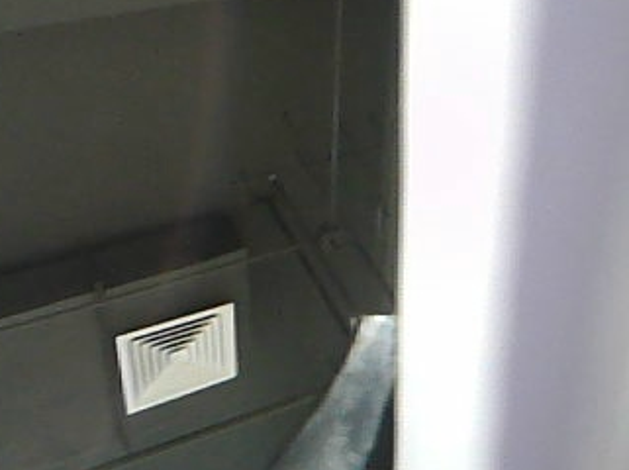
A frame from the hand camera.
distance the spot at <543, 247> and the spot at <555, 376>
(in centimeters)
1.1 centimeters.
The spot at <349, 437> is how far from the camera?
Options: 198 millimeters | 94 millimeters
94 millimeters
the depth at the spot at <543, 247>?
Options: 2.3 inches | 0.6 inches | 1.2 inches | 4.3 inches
2.3 inches
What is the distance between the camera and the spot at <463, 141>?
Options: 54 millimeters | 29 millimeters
54 millimeters
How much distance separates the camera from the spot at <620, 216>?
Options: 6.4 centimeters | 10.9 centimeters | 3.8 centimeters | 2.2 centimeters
6.4 centimeters
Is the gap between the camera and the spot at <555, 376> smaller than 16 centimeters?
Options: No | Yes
Yes
